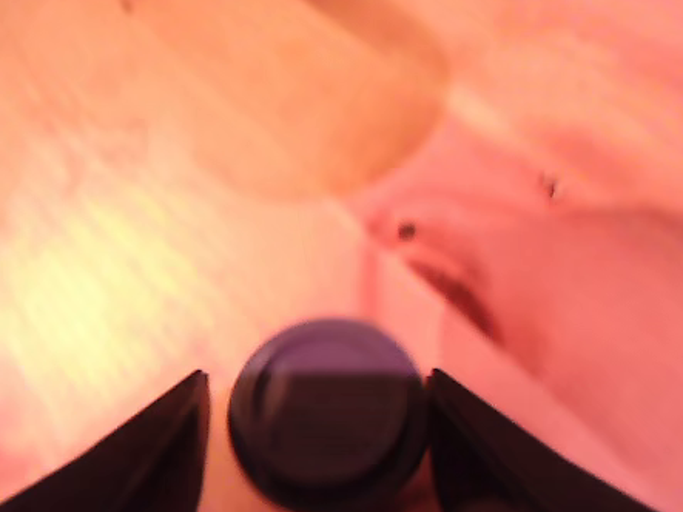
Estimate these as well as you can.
The spot at pixel (668, 304) closer than the spot at pixel (484, 117)? True or false?
True

Does the spot at pixel (151, 326) lie beyond 7.9 centimeters of the camera? True or false?
True

Camera distance of the spot at pixel (137, 94)? Use a full sentence.
The spot at pixel (137, 94) sits 23.5 centimeters from the camera.

The spot at pixel (57, 429) vs the spot at pixel (628, 503): is the first one nearer the camera? True or false?
False

